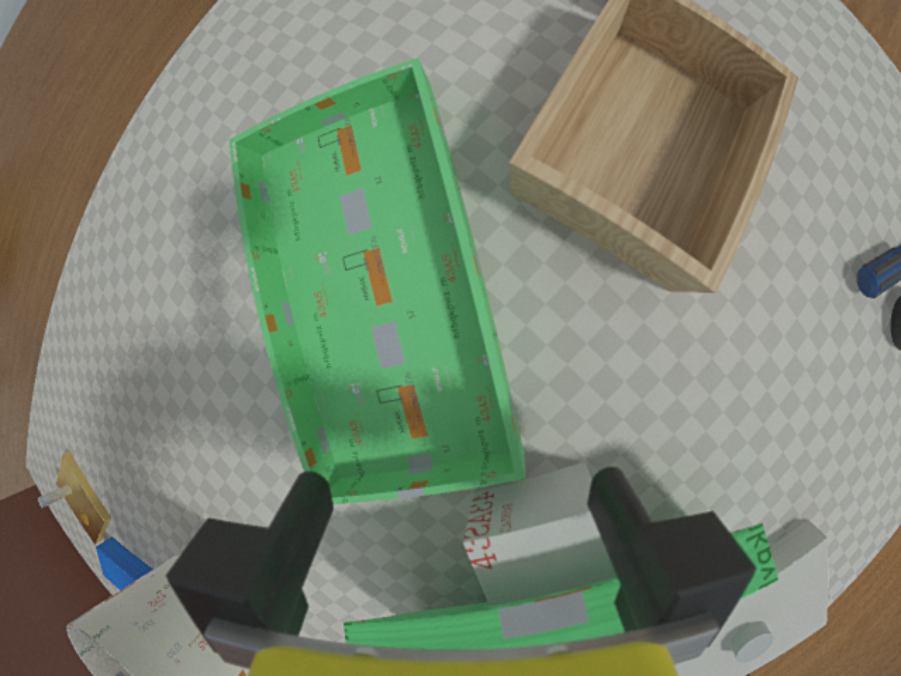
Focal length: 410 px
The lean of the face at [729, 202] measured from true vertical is 0 deg.
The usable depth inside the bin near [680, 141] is 0.037 m.
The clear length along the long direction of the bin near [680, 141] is 0.090 m.
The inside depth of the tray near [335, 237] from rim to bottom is 0.022 m.
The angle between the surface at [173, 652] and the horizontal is 86 deg.
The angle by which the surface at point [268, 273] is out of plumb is 0 deg.
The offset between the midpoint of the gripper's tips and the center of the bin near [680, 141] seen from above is 0.145 m.
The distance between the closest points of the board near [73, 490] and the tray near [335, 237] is 0.241 m.
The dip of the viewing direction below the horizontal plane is 79 deg.
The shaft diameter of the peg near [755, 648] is 0.024 m.
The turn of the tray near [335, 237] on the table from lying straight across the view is 76 deg.
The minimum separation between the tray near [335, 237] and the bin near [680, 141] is 0.019 m.
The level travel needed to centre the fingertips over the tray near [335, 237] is 0.077 m.
